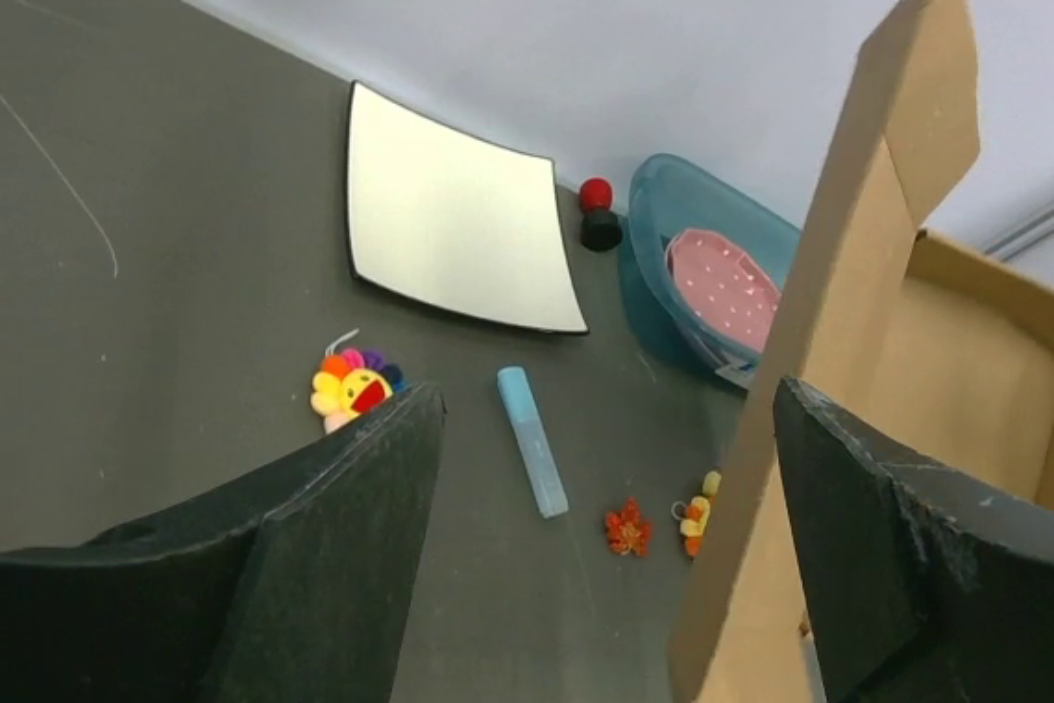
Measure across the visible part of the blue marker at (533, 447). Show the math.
Actual span ≈ 11.8 cm
Opposite edges: (507, 367), (556, 514)
Apparent span = sqrt((556 - 507)^2 + (514 - 367)^2) = 155 px
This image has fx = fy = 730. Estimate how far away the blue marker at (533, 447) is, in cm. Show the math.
Depth = focal length * actual span / apparent span = 730 * 11.8 / 155 = 55.6 cm
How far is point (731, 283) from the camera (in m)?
0.838
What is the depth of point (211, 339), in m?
0.446
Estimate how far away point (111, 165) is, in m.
0.467
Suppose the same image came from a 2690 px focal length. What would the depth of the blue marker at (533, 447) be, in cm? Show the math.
Depth = focal length * actual span / apparent span = 2690 * 11.8 / 155 = 204.8 cm
